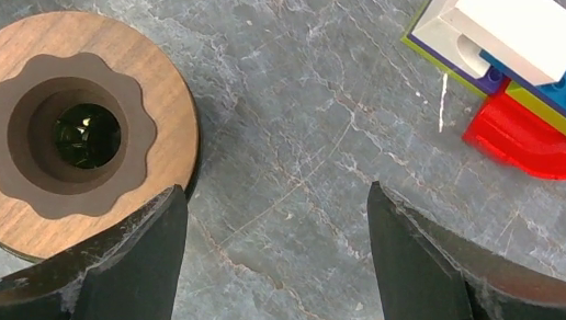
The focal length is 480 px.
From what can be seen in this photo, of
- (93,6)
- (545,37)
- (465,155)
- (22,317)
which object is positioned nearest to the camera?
(22,317)

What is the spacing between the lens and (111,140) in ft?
0.705

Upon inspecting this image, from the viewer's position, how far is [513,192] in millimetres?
309

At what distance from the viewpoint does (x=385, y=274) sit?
12.6 cm

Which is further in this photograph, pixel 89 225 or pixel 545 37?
pixel 545 37

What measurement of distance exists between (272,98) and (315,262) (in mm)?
105

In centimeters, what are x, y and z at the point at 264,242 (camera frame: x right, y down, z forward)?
(-1.1, 5.1, 29.3)

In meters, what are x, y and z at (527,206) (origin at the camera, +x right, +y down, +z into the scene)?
(0.160, 0.030, 0.310)

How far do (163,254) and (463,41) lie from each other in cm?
20.4

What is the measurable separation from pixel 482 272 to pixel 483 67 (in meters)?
0.220

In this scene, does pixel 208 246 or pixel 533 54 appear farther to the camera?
pixel 208 246

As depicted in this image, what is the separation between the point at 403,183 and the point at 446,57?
0.268 feet

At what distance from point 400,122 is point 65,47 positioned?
0.650ft

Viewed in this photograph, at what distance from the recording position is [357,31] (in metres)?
0.294

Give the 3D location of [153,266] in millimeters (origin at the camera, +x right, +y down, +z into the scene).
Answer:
(-30, 25, 110)

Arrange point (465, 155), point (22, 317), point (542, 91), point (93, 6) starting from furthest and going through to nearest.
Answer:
1. point (465, 155)
2. point (93, 6)
3. point (542, 91)
4. point (22, 317)

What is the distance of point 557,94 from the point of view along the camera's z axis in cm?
24.9

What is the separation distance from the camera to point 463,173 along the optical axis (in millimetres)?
305

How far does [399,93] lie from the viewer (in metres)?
0.299

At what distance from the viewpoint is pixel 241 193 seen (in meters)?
0.291

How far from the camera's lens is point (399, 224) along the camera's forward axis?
110 mm

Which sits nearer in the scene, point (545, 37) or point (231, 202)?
point (545, 37)

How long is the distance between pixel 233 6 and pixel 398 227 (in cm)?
21.5
